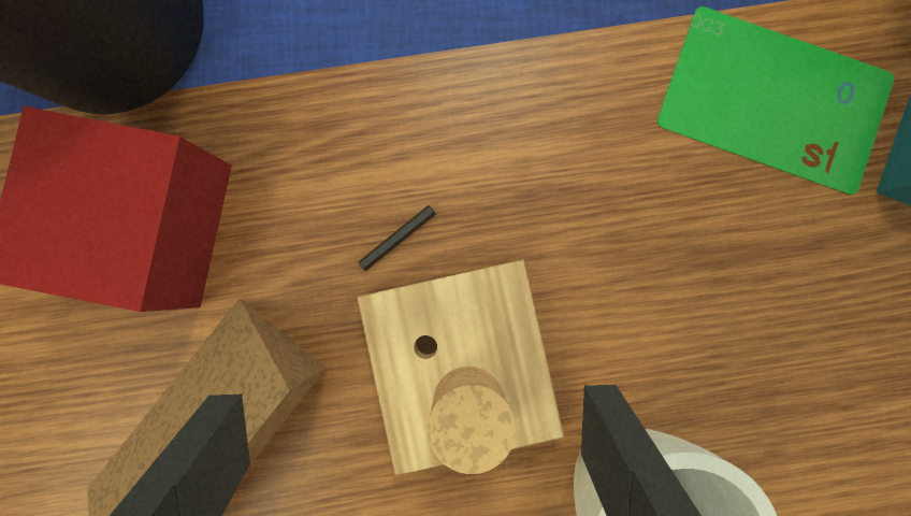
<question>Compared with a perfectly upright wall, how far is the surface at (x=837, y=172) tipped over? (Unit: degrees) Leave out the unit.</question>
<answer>90</answer>
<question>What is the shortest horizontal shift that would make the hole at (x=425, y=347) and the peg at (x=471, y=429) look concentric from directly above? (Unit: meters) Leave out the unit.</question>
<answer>0.026</answer>
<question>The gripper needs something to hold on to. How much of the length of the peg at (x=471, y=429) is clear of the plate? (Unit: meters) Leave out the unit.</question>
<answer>0.041</answer>
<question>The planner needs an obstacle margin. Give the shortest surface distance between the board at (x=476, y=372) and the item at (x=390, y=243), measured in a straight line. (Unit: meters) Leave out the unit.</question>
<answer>0.010</answer>
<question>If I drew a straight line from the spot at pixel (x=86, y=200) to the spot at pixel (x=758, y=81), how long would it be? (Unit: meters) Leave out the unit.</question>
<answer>0.256</answer>
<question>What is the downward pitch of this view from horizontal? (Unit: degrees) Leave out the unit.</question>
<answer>87</answer>
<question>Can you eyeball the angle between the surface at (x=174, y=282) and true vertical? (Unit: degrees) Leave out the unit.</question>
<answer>0</answer>
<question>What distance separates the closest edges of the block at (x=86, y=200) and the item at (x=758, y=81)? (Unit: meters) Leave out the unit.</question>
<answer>0.175</answer>
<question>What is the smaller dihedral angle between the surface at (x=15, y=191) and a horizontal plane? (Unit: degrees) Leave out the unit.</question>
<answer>0</answer>
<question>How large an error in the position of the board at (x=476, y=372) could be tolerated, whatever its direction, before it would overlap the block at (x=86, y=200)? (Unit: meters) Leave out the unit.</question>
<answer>0.063</answer>
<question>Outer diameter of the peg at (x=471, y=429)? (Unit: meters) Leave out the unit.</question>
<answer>0.026</answer>
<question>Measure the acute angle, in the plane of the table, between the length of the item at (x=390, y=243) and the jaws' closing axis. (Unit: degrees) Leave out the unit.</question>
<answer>38</answer>
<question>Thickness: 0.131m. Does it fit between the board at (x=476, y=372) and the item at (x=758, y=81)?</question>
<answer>No.</answer>
